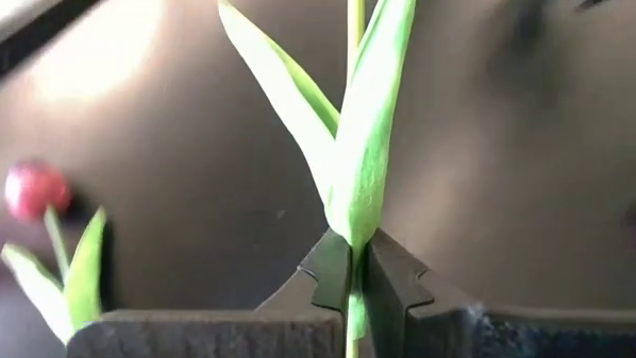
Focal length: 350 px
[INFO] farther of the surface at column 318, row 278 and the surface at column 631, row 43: The surface at column 631, row 43
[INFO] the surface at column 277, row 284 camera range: 22.2 cm
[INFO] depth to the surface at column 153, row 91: 28.4 cm
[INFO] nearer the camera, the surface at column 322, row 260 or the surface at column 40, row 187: The surface at column 322, row 260
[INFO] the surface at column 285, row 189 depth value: 24.8 cm
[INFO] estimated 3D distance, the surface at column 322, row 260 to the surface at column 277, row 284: 15.6 cm
